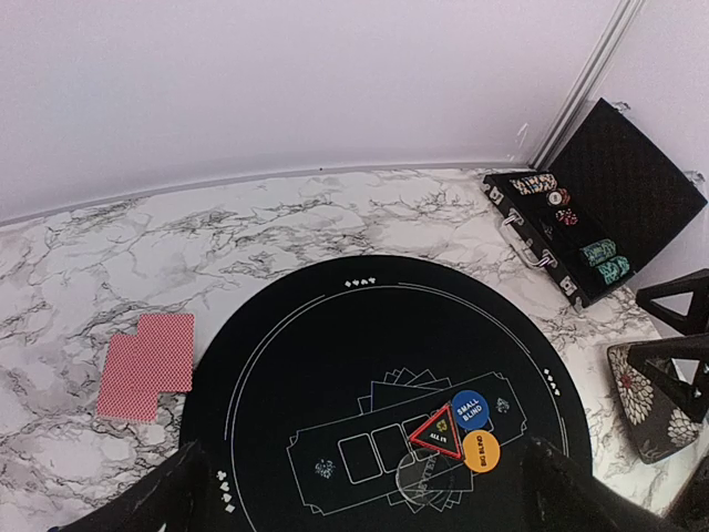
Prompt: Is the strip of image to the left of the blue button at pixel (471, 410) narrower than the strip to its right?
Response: No

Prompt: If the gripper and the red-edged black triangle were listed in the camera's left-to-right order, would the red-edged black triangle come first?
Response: No

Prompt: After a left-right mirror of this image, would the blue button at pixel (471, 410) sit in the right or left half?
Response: Left

